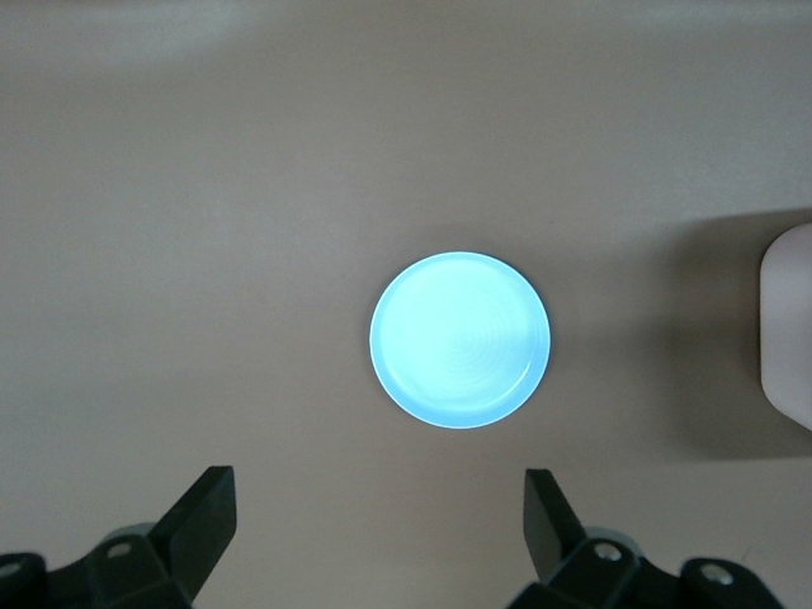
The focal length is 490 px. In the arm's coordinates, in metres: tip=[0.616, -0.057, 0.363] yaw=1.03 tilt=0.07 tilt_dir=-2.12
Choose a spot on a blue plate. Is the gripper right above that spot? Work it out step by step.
Blue plate: pixel (458, 339)
Spot straight below the gripper: (424, 339)
Error right in the picture ≈ 0.035 m
Error up in the picture ≈ 0.000 m
Picture right, in the arm's axes = (cos(yaw), sin(yaw)) = (cos(1.03), sin(1.03)) = (0.515, 0.857)
Picture up, in the arm's axes = (-sin(yaw), cos(yaw)) = (-0.857, 0.515)
Move = error right · picture right + error up · picture up = 0.035 · (0.515, 0.857) + 0.000 · (-0.857, 0.515) = (0.018, 0.030) m
Goal = tip + move = (0.616, -0.057) + (0.018, 0.030) = (0.634, -0.027) m
Distance to move = √(0.018² + 0.030²) = 0.035 m
Lined up (within 0.02 m)? 0.035 ≥ 0.02, so no
